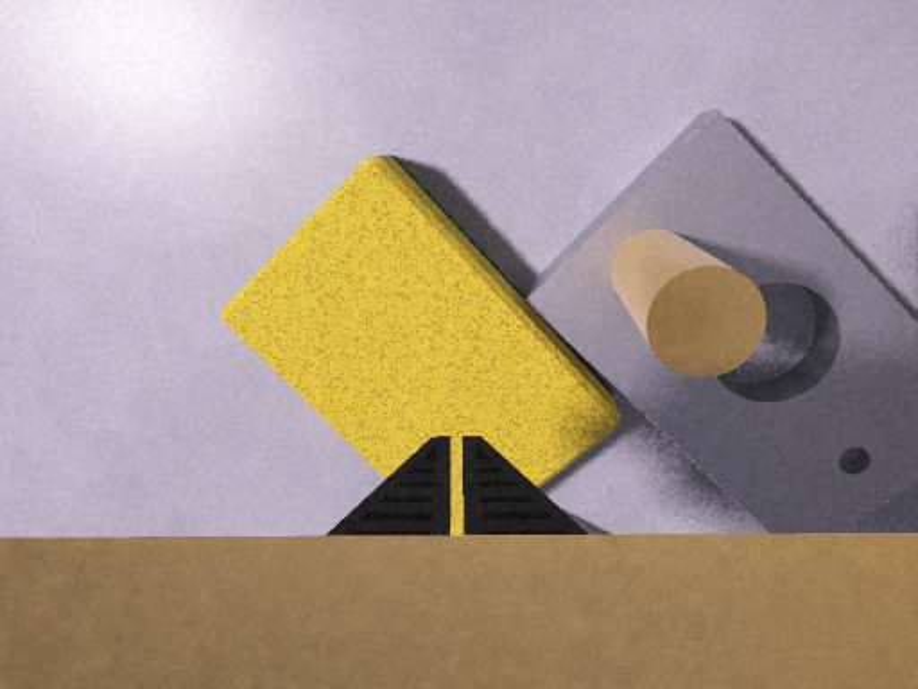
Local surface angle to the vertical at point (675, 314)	90°
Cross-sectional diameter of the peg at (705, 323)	2.4 centimetres
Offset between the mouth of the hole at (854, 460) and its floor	0.6 centimetres
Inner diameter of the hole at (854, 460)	0.9 centimetres
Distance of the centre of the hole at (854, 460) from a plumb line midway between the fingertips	12.0 centimetres
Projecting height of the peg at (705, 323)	5.7 centimetres
